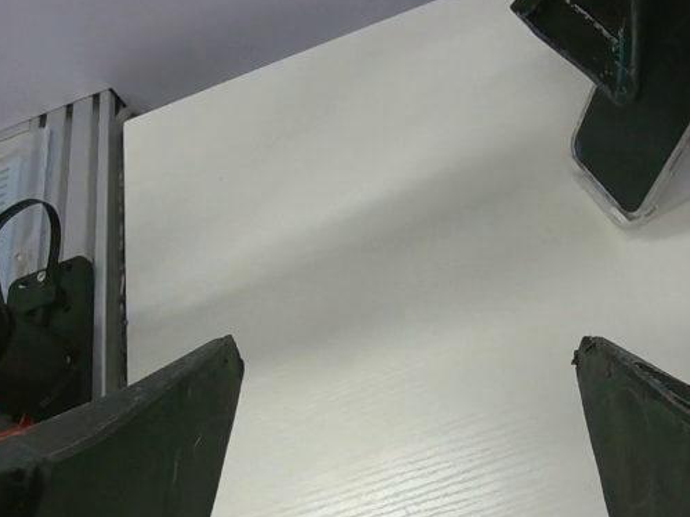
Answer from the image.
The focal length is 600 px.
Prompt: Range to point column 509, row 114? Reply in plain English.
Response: It's 45.6 centimeters away.

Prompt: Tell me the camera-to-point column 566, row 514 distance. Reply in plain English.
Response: I'd say 29.8 centimeters.

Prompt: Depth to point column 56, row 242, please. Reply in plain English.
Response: It's about 51.3 centimeters away.

